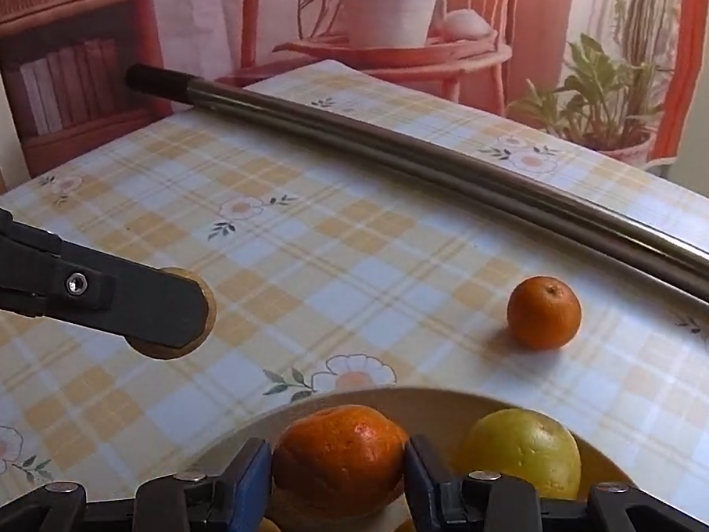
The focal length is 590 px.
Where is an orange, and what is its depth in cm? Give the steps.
Position in the image: (544, 311)
Endpoints: (544, 276), (544, 350)
Size in pixels = 350 - 276 = 74 px
True size ~ 3.6 cm
Depth = focal length * true size / size in pixels = 590 * 3.6 / 74 = 28.7 cm
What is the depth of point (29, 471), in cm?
23.4
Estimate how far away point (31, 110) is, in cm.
64.6
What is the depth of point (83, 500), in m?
0.087
